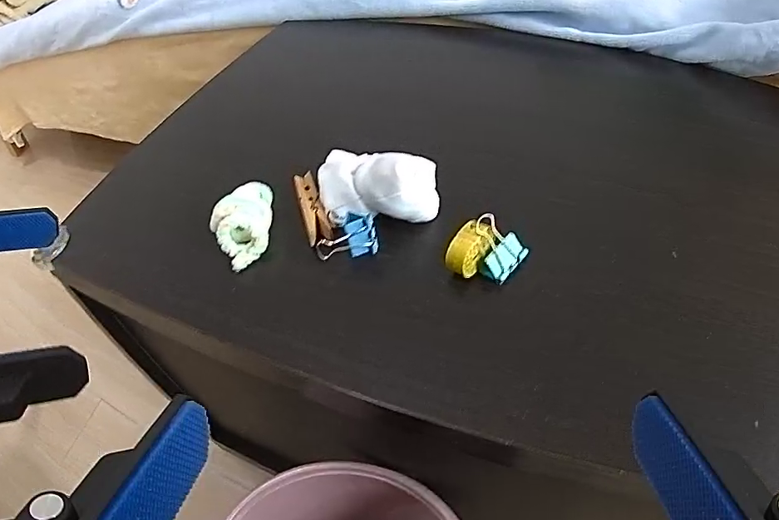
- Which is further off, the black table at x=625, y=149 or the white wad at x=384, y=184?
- the black table
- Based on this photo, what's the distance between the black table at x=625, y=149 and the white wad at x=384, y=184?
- approximately 6.9 inches
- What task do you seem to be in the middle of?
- I seem to be clearing small items off a table, perhaps into the bin below.
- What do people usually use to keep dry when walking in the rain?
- An umbrella or raincoat
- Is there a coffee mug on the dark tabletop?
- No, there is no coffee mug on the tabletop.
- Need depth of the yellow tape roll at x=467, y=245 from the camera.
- approximately 10.2 inches
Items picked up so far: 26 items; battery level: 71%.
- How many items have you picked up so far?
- 26 items
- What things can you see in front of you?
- I see a white cloth-like bundle, a pale green-white wad, a wooden clothespin, two binder clips, a yellow roll, a dark table, a pinkish bin and a light blue blanket.
